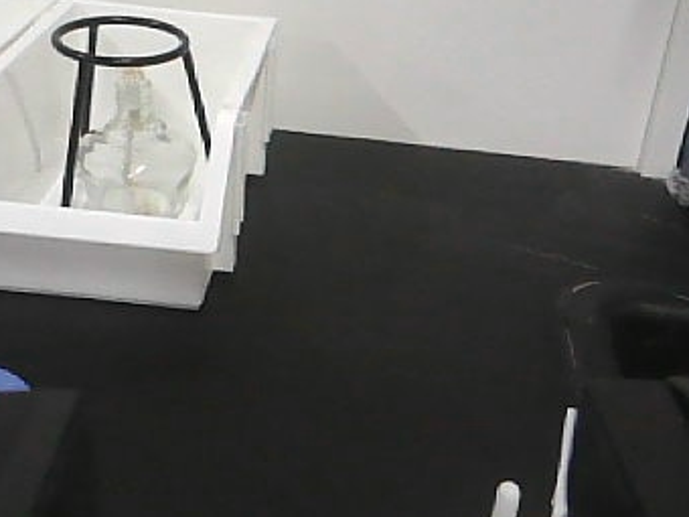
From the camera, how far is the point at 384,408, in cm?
51.0 cm.
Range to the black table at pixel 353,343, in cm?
55.4 cm.
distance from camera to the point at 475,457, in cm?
48.4 cm.
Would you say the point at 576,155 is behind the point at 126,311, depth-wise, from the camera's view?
Yes.
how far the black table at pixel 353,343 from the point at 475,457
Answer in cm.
10.1 cm.
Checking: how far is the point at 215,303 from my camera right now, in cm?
57.4 cm.
